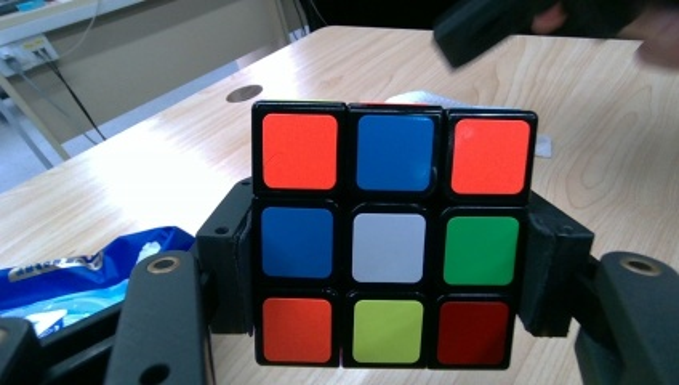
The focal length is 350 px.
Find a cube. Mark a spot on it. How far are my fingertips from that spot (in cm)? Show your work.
Where the fingertips would meet: at (368, 215), depth: about 11.4 cm
Cube: at (393, 233), depth: about 7.9 cm
Forward = object depth - fingertip depth = 7.9 - 11.4 = -3.5 cm
Right of the fingertips: about 0.3 cm
Down from the fingertips: about 0.2 cm
Total distance = sqrt(forward^2 + right^2 + down^2) = sqrt((-3.5)^2 + 0.3^2 + 0.2^2) = 3.5 cm
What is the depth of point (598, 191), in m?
0.215
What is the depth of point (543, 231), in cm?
7.3
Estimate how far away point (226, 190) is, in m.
0.294
